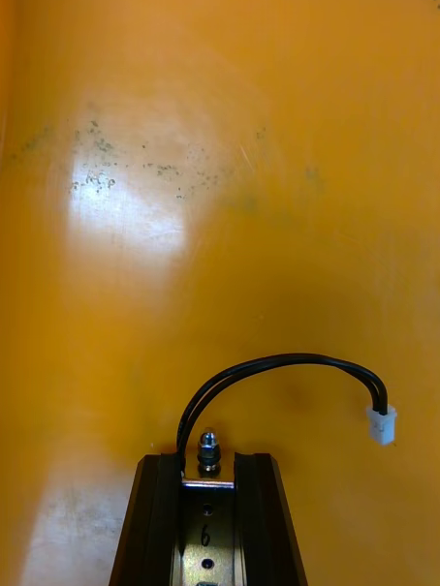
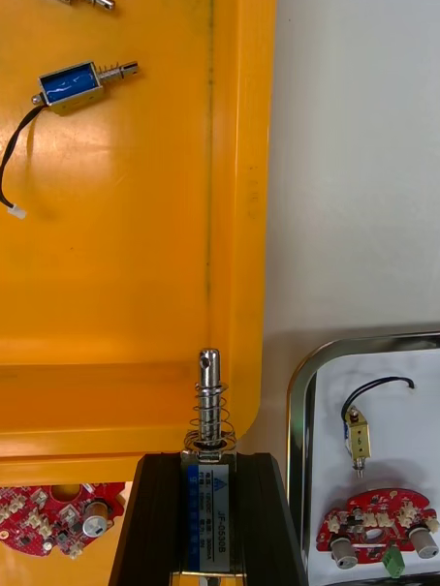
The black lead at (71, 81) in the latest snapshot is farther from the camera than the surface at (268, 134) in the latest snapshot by 2.9 centimetres.
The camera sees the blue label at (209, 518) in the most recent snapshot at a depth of 9.2 centimetres.
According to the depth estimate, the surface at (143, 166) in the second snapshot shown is 22.2 centimetres from the camera.
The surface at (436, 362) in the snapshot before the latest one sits 11.0 centimetres from the camera.
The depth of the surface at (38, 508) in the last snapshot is 25.7 centimetres.
